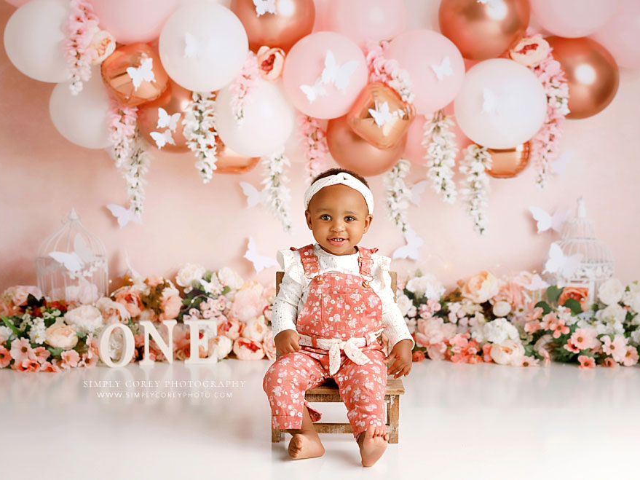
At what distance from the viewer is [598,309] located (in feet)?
10.0

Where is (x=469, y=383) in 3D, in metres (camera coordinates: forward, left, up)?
(2.56, -0.61, -0.58)

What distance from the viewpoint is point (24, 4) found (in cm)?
253

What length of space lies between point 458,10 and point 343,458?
181 cm

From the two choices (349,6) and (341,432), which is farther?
(349,6)

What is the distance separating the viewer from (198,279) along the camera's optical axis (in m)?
3.08

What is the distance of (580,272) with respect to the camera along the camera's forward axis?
3.11 meters

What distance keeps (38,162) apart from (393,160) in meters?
1.77

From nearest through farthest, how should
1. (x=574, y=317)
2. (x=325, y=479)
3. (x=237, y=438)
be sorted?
(x=325, y=479) < (x=237, y=438) < (x=574, y=317)

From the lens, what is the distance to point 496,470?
1.69 meters

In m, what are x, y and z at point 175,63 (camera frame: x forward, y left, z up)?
(2.34, 0.53, 0.65)

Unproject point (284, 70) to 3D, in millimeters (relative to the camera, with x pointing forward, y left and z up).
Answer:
(2471, 139, 661)

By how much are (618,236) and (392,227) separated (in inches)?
45.9

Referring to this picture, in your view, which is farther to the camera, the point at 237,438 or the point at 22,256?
the point at 22,256

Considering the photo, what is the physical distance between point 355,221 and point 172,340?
49.2 inches

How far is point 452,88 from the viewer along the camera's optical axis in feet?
8.16

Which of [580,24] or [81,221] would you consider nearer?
[580,24]

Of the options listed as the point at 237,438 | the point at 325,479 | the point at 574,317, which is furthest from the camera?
the point at 574,317

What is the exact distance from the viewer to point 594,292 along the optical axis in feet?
10.3

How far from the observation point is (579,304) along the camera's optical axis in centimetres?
299

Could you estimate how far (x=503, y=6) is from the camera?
252cm

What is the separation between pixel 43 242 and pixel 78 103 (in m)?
0.86

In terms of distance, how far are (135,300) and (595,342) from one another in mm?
2113
